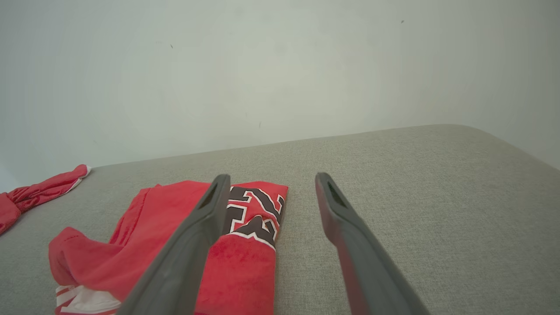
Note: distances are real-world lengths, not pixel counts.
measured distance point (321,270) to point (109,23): 0.767 meters
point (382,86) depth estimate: 0.540 meters
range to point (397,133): 0.426 meters
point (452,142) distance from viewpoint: 0.359 meters
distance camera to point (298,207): 0.267 meters
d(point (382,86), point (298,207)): 0.448 meters
